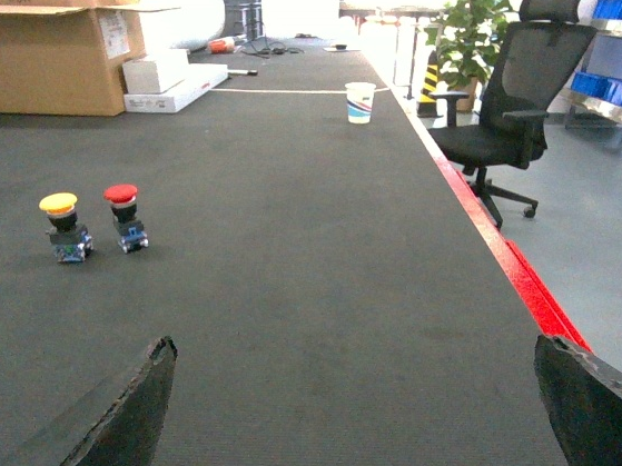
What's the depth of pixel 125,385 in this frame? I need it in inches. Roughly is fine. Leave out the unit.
3
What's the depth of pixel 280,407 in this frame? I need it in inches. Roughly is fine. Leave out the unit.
14
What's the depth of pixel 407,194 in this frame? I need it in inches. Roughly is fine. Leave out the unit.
29
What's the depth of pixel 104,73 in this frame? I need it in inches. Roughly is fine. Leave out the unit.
44
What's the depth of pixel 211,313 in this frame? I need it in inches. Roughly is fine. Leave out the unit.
18
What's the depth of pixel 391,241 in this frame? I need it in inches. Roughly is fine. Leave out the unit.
24
